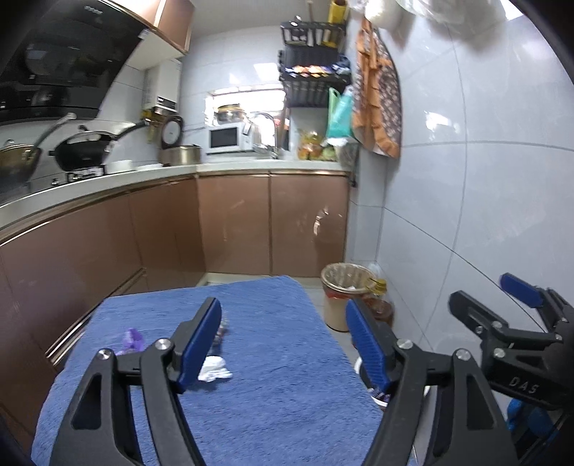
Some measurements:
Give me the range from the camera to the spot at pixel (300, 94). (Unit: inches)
Around 48.5 inches.
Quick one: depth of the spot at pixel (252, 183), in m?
Depth: 1.214 meters.
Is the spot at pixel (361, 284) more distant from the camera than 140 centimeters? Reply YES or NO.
NO
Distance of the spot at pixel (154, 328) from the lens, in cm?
The spot at pixel (154, 328) sits about 40.1 centimeters away.
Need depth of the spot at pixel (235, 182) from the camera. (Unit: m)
I'd say 1.215 meters.
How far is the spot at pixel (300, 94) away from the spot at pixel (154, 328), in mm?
roughly 1494 millimeters
